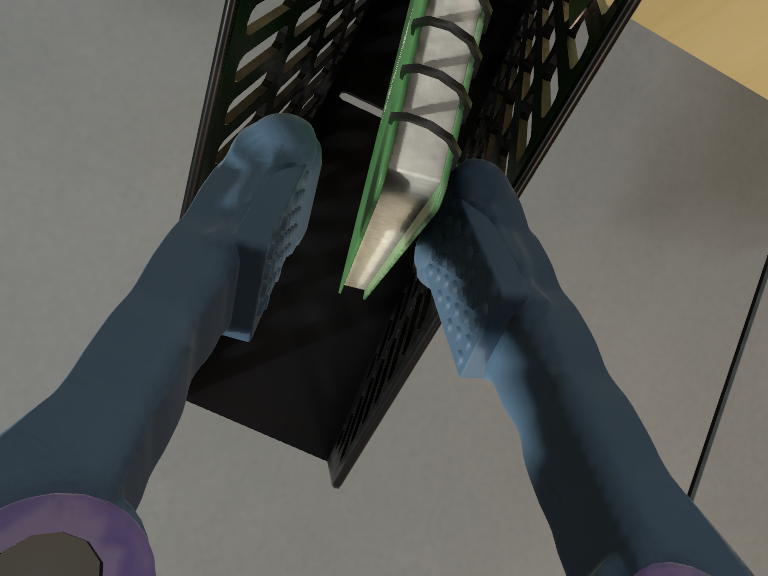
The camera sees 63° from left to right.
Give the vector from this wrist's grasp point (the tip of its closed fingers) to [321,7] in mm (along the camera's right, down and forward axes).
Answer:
(-22, -94, 116)

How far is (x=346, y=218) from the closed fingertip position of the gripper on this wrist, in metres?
0.205

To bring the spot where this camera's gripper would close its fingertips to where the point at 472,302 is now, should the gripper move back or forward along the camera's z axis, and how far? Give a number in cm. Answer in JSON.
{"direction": "back", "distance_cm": 2.3}

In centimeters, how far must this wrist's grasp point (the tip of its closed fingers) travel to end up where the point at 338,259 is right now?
20.1

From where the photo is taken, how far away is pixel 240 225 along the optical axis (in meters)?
0.097

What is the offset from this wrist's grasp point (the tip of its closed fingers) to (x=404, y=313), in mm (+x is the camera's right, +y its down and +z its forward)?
(12, 31, 143)

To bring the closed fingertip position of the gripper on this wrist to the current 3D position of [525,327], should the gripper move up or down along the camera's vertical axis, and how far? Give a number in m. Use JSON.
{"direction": "down", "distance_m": 0.026}

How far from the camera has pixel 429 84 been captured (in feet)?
0.336

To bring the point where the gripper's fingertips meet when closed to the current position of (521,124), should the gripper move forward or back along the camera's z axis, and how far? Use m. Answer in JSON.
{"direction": "forward", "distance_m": 0.066}

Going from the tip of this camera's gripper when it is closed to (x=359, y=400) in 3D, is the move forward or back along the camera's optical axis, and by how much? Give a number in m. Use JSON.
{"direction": "forward", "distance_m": 0.165}

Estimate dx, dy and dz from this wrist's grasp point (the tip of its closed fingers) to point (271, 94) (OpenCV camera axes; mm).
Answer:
(-38, -51, 90)

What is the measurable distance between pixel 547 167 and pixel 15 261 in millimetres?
461

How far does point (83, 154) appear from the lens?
0.498 m

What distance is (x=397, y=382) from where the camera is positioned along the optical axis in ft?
0.702

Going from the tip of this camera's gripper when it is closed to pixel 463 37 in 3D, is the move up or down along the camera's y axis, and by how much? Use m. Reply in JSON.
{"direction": "up", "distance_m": 0.020}

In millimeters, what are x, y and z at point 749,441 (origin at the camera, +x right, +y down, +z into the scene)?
(357, 150, 607)

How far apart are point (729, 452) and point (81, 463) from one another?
2.183 ft

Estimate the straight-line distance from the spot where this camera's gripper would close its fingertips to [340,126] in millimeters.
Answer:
222

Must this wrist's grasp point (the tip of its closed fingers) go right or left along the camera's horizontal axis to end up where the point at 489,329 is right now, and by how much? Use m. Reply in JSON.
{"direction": "right", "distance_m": 0.021}

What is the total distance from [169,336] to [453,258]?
2.40 inches
